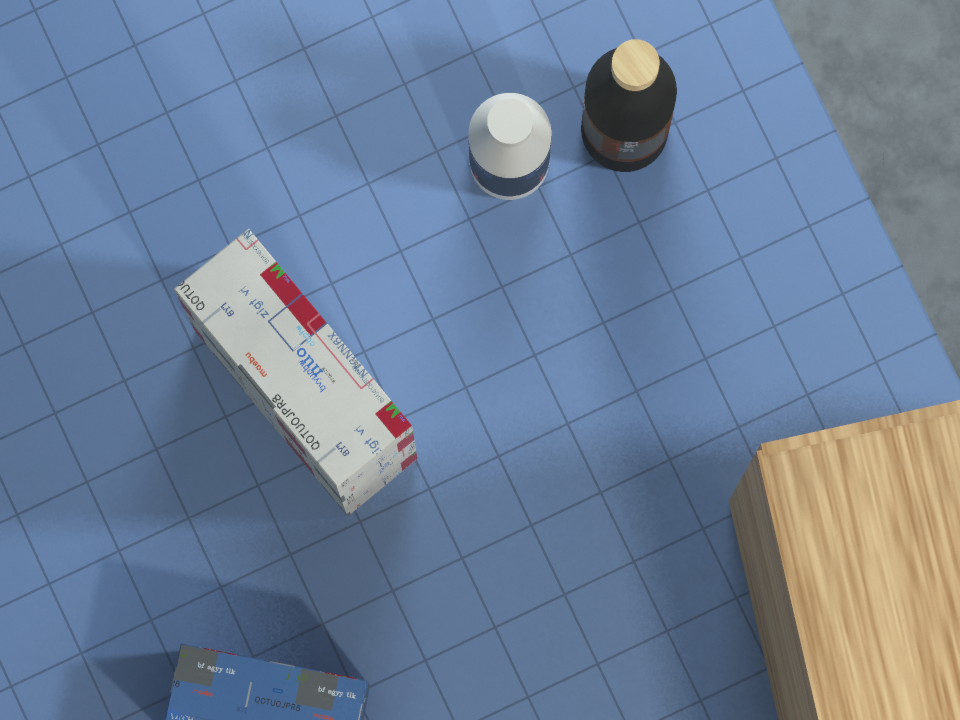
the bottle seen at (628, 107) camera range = 2.8 metres.
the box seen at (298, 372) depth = 2.7 metres.
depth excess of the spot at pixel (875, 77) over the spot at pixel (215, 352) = 0.8 metres.
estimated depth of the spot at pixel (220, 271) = 2.7 metres.
